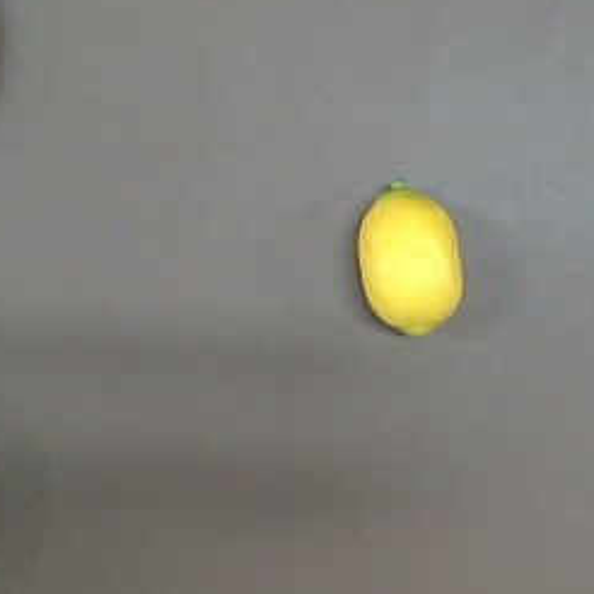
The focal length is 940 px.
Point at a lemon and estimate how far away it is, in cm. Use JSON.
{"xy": [406, 240], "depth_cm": 54.2}
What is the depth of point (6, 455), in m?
0.613
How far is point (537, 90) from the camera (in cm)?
58.0
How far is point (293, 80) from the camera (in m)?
0.580
